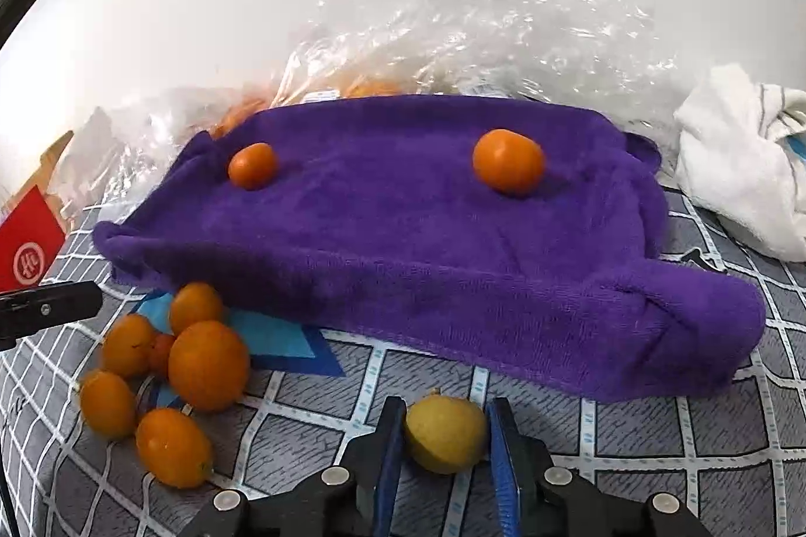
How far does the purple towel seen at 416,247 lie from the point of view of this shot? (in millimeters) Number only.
182
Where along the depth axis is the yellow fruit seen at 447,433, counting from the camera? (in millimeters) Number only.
101
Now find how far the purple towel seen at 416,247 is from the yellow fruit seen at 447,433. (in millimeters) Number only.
108
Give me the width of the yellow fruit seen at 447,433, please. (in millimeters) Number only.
25
